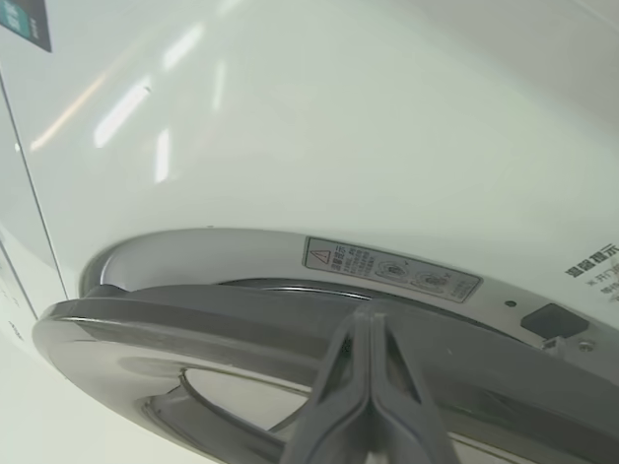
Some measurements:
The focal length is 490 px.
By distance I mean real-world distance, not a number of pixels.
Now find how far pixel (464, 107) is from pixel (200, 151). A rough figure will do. 8 centimeters
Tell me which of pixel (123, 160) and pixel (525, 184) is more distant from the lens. pixel (123, 160)
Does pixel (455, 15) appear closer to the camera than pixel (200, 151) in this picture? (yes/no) yes
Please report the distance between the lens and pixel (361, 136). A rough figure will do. 12 centimeters
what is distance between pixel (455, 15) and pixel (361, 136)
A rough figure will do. 4 centimeters
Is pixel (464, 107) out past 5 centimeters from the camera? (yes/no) yes
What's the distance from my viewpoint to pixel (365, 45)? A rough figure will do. 10 centimeters
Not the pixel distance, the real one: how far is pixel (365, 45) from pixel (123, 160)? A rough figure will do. 10 centimeters
